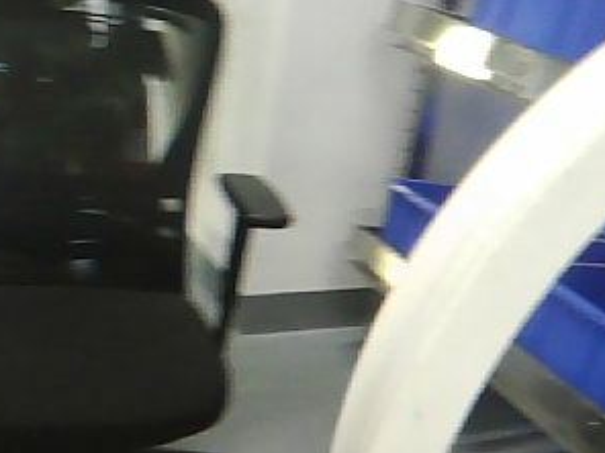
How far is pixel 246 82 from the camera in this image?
2381 mm

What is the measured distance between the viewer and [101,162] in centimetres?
173.2

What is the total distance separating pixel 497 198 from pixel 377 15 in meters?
2.24

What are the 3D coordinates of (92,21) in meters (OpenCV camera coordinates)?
(-0.341, -0.334, 1.681)

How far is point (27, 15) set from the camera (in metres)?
1.65

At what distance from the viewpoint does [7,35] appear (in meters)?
1.65

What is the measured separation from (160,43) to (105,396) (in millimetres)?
626

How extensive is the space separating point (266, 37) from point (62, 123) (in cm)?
70.5

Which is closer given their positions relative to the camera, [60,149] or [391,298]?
[391,298]

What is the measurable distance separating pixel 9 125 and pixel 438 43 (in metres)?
0.86

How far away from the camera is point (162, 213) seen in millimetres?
1790

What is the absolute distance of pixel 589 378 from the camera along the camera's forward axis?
172.8 centimetres

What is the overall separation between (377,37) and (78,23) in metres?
0.82

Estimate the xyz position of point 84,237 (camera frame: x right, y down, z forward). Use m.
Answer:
(-0.376, 0.021, 1.760)

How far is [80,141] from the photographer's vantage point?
1713 mm

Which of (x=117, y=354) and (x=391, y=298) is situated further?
(x=117, y=354)

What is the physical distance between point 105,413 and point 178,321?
300mm

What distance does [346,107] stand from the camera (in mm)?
2329

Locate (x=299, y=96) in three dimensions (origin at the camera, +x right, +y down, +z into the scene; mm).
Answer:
(-7, -291, 2283)

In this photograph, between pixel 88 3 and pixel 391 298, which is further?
pixel 88 3

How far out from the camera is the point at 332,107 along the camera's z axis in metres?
2.32
